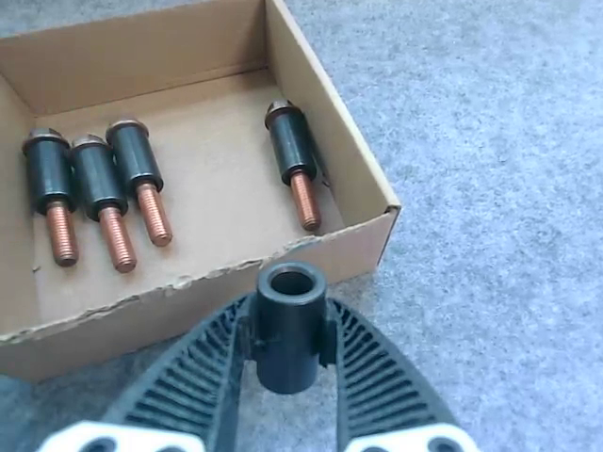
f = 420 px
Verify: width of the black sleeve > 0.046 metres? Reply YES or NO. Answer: NO
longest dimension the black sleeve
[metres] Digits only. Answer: 0.039
